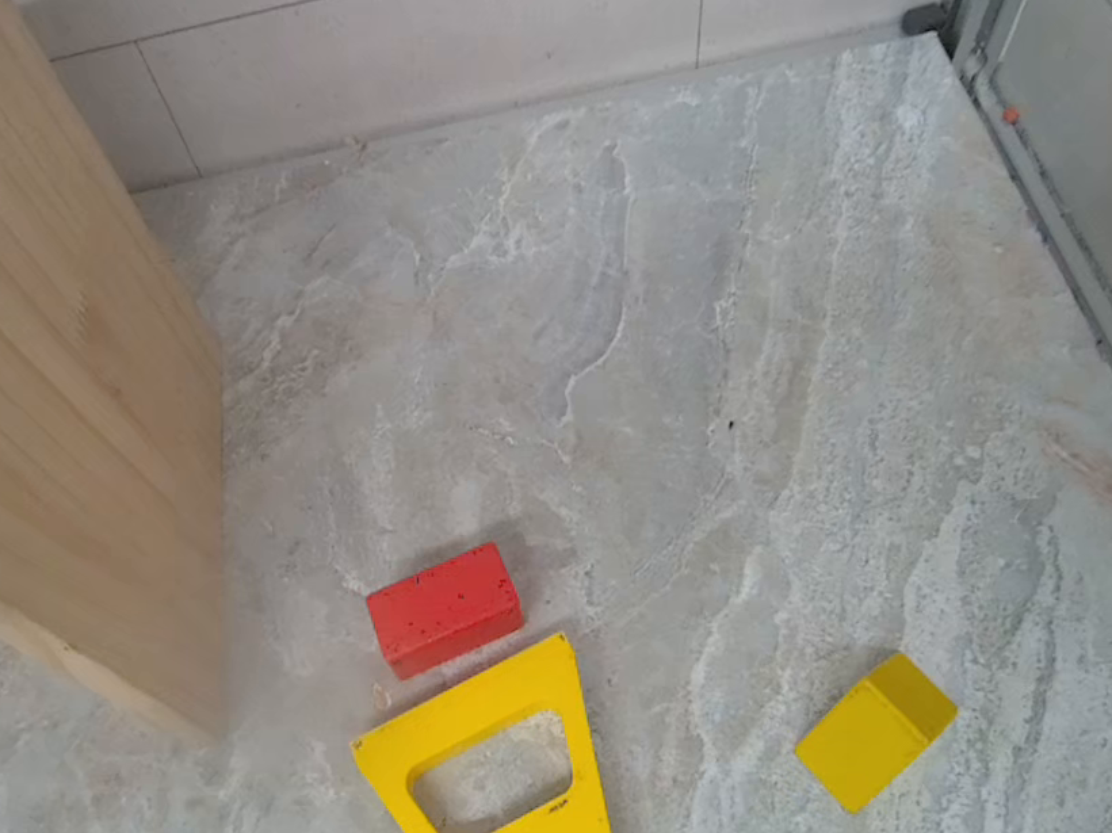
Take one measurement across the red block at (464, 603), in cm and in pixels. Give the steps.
Actual size ~ 5.9 cm
Edges: (377, 643), (512, 582)
Apparent size = sqrt((512 - 377)**2 + (643 - 582)**2) = 148 px
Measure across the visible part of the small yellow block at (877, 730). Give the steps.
Actual size ~ 5.5 cm
Edges: (823, 785), (930, 679)
Apparent size = sqrt((930 - 823)**2 + (785 - 679)**2) = 151 px
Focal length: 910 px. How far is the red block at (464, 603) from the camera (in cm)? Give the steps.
Depth = focal length * actual size / apparent size = 910 * 5.9 / 148 = 36.3 cm
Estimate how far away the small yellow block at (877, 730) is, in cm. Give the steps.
Depth = focal length * actual size / apparent size = 910 * 5.5 / 151 = 33.1 cm
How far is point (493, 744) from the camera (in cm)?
37.2
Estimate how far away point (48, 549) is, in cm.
27.6
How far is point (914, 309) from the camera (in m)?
0.44
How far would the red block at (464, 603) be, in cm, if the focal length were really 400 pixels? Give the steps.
Depth = focal length * actual size / apparent size = 400 * 5.9 / 148 = 15.9 cm
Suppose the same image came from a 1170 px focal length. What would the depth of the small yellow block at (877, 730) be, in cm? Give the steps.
Depth = focal length * actual size / apparent size = 1170 * 5.5 / 151 = 42.6 cm
